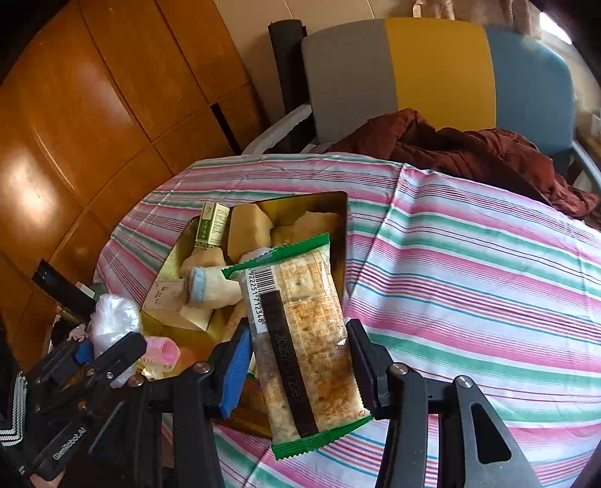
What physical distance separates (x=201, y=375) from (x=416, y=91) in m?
0.923

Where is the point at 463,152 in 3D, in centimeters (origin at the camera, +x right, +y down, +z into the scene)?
(33.8, -22.9, 34.7)

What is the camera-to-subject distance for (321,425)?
0.089 meters

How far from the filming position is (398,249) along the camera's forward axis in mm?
275

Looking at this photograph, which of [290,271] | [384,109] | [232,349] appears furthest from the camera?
[384,109]

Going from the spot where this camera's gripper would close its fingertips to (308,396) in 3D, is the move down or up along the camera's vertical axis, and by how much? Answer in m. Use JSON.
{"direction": "down", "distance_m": 0.026}

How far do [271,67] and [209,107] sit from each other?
444 millimetres

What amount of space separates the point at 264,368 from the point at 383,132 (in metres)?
0.528

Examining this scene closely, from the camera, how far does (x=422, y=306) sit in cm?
21.3

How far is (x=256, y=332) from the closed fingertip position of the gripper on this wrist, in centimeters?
3.2

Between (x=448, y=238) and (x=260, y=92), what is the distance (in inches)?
56.20

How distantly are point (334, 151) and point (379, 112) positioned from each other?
0.412m

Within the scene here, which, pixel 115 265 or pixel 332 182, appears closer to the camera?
pixel 332 182

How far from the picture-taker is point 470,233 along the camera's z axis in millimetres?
243

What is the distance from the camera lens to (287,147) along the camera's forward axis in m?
0.951

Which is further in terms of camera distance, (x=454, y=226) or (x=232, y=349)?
(x=454, y=226)

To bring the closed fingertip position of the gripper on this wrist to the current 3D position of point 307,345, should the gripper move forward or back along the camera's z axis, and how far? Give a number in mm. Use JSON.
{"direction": "back", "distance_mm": 26}

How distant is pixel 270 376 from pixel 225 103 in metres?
1.328

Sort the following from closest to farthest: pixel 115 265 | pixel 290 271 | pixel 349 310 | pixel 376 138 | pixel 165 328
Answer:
pixel 290 271, pixel 349 310, pixel 165 328, pixel 376 138, pixel 115 265

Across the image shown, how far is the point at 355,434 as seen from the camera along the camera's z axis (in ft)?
0.524

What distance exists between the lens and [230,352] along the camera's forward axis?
8.8cm

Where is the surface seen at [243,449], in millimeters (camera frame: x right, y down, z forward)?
(-57, 189, 172)

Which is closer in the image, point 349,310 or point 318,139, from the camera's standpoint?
point 349,310

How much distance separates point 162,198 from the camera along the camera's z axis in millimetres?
660

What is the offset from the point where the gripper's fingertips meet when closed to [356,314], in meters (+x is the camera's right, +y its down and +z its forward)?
(0.059, 0.017, 0.106)

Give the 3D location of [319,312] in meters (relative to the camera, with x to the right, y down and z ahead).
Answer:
(0.010, 0.024, 0.108)

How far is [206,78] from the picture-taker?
83.2 centimetres
